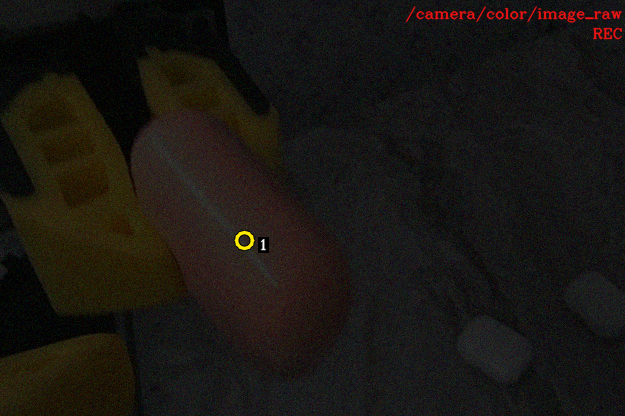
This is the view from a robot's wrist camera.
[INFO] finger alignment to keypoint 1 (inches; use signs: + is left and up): [1.1, 0.6]
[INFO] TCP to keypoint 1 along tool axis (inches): 0.5
